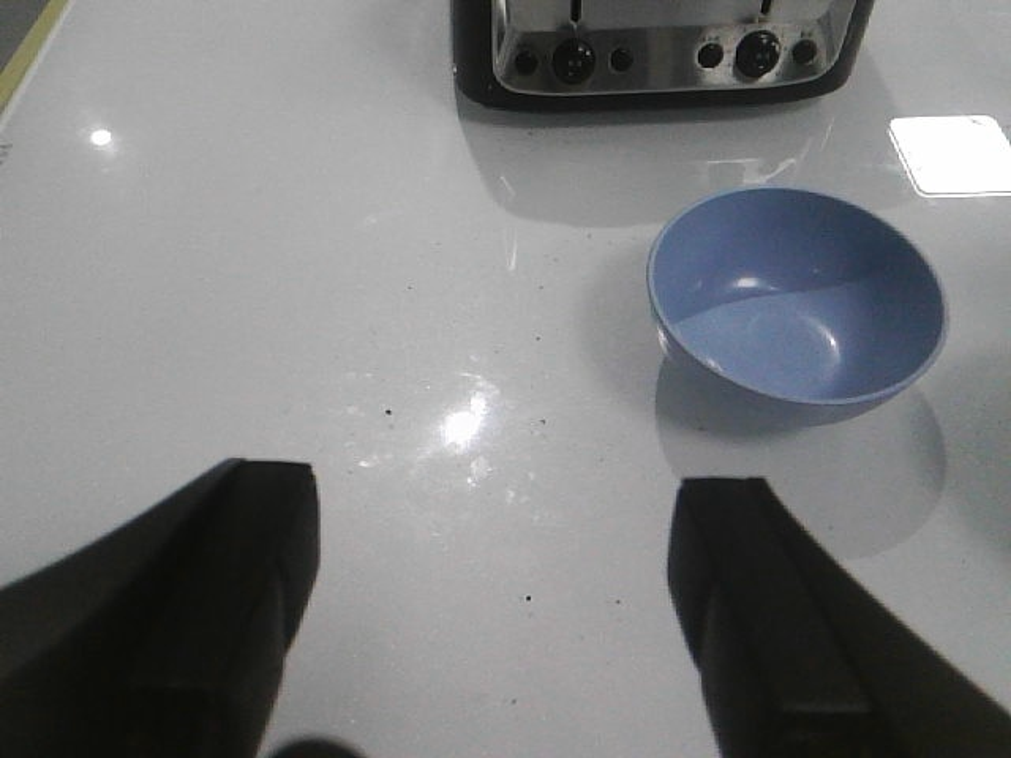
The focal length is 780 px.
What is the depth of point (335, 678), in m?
0.315
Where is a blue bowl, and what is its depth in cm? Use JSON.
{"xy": [787, 291], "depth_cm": 42.3}
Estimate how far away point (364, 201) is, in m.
0.483
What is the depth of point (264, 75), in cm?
56.4
